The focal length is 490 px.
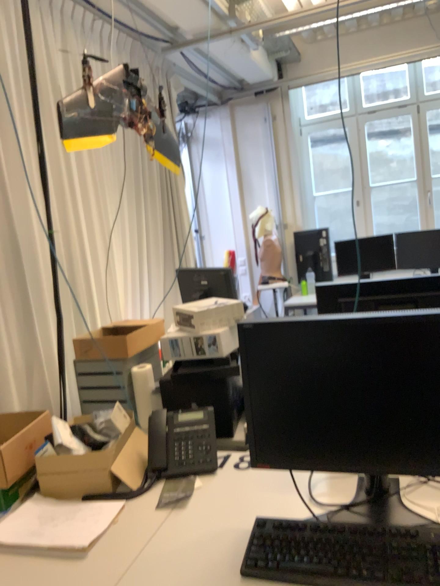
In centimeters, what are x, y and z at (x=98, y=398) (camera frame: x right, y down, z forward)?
(-54, 47, 217)

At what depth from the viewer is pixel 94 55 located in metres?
2.72

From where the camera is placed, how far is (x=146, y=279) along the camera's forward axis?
364 cm

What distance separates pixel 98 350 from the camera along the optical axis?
2084 millimetres

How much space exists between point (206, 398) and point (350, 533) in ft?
2.91

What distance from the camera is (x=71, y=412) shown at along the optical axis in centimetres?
216

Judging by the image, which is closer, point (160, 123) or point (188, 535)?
point (188, 535)

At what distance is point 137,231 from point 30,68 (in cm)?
136

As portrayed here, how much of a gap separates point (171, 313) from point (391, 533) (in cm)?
117

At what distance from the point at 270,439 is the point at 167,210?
299cm

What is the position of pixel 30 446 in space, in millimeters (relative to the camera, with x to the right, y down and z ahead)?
(-611, 496, 1578)

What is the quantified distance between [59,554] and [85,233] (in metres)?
1.89

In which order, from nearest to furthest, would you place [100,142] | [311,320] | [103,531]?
[311,320] → [103,531] → [100,142]

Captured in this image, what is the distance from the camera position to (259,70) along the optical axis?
15.3 feet

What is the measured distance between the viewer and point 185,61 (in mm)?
4141

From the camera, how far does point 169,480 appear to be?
58.7 inches

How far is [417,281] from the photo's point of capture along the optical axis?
5.78 ft

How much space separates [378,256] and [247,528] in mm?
4036

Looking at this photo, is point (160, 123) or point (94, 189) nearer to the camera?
point (160, 123)

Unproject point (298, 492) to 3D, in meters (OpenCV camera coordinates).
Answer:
(0.21, 0.54, 1.34)

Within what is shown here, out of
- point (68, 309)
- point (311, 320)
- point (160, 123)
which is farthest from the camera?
point (68, 309)

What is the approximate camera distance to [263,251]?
4.98m

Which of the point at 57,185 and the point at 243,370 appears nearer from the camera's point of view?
the point at 243,370
